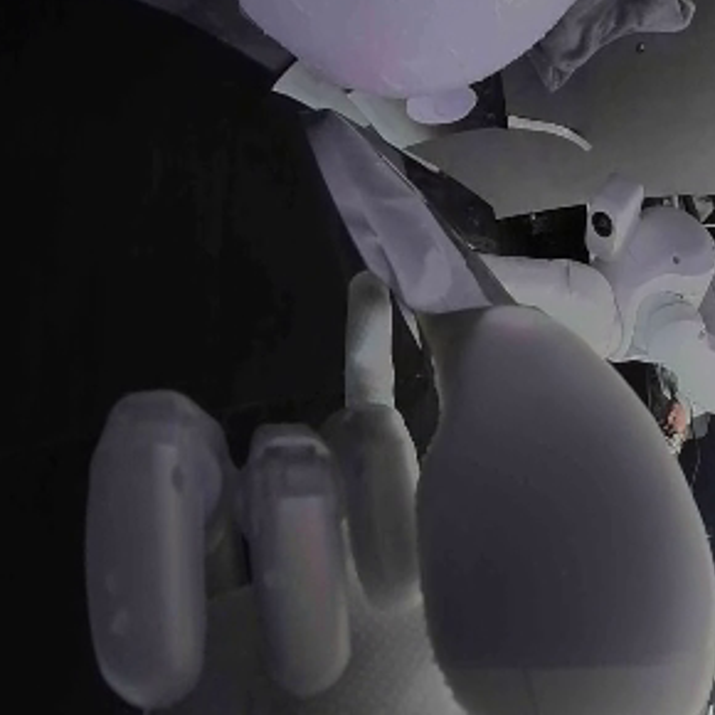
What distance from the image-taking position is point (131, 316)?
1.532ft

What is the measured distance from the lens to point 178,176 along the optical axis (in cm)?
51.5

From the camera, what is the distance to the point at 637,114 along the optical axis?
287 mm

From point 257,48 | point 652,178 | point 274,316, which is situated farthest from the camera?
point 274,316

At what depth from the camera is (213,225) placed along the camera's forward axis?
0.571 m

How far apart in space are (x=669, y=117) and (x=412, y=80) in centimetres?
42.4

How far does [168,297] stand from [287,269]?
260mm

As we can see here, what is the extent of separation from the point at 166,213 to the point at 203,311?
14.9 centimetres

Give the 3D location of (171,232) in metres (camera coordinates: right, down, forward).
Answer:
(-0.317, -0.169, 0.513)

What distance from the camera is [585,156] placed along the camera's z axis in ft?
1.335

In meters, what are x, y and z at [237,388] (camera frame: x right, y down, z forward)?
(-0.226, 0.043, 0.612)

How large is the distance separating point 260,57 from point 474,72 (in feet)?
0.887

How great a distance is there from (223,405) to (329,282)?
34.7cm

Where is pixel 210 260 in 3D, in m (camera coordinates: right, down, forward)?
(-0.265, -0.141, 0.570)

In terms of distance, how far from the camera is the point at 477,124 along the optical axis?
1.241 feet

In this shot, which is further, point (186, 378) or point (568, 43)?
point (186, 378)

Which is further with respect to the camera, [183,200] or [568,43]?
[183,200]

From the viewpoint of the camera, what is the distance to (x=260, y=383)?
652 mm

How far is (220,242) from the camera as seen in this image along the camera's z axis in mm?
584

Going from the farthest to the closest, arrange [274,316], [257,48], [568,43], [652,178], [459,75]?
[274,316]
[652,178]
[257,48]
[568,43]
[459,75]

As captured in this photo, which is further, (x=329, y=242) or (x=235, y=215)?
(x=329, y=242)

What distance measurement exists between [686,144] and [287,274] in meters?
0.746

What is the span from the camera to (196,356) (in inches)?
21.66
